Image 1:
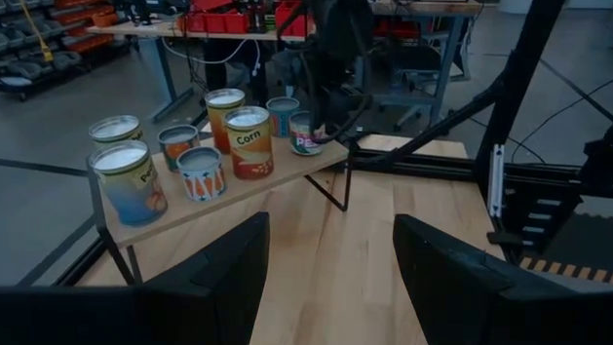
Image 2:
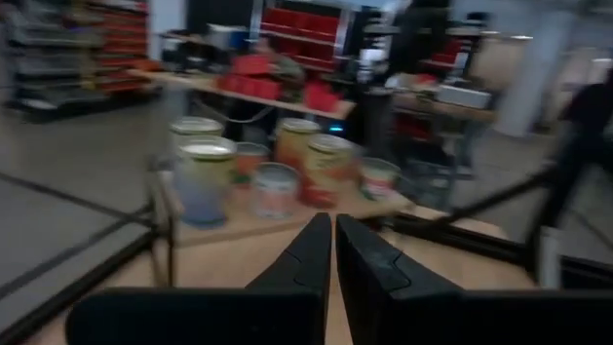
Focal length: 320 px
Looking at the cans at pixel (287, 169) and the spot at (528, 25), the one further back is the spot at (528, 25).
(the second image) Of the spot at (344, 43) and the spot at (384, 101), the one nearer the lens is the spot at (384, 101).
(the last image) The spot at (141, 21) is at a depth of 423 cm.
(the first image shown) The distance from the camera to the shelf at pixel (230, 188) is 50 cm.
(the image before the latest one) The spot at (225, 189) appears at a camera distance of 50 cm.
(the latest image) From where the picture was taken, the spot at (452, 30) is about 45 cm away.
